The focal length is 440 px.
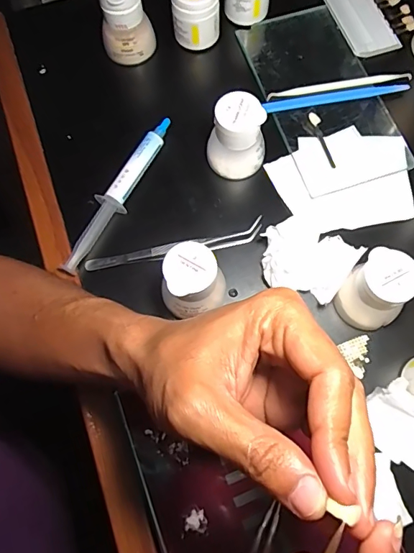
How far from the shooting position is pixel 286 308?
0.199 m

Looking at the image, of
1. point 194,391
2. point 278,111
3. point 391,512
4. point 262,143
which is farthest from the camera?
point 278,111

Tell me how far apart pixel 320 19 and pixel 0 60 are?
0.314m

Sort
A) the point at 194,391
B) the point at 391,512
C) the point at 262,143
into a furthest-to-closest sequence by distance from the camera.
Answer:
the point at 262,143 > the point at 391,512 > the point at 194,391

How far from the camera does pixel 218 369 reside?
0.649ft

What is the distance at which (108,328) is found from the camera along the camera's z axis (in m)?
0.247

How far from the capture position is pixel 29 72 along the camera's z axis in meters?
0.428

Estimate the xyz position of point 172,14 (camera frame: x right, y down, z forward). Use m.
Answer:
(-0.032, -0.243, 0.404)

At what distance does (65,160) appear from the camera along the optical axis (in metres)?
0.474

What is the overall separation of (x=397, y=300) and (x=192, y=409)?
177 mm

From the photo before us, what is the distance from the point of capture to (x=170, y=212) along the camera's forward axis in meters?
0.382

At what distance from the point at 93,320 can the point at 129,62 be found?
28.6 centimetres

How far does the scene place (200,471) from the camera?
12.25 inches

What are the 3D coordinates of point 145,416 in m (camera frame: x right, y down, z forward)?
(-0.043, 0.099, 0.317)

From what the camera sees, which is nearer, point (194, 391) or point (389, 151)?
point (194, 391)

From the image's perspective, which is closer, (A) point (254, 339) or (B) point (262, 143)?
(A) point (254, 339)

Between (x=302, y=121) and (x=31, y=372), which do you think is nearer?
(x=31, y=372)

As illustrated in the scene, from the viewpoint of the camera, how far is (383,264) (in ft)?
0.974

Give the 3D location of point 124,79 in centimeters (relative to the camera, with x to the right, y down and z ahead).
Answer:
(-8.5, -20.3, 45.1)

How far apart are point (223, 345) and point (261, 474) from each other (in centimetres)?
5.6

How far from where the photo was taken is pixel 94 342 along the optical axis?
10.02 inches

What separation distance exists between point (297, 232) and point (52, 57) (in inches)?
11.44

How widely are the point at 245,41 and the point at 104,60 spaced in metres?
0.142
